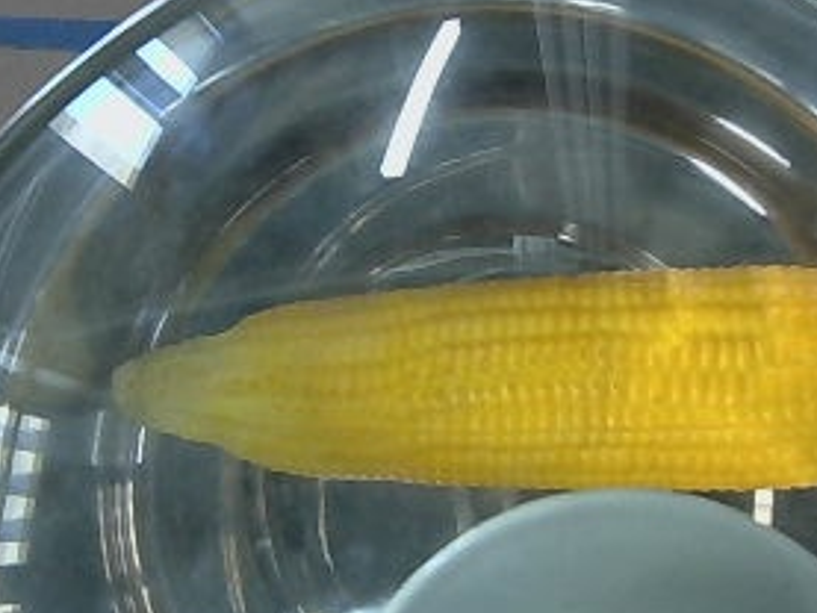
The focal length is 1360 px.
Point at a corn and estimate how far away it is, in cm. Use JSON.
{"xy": [673, 378], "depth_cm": 29.6}
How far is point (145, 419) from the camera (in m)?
0.266
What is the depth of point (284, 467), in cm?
29.6
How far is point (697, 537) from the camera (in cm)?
15.9
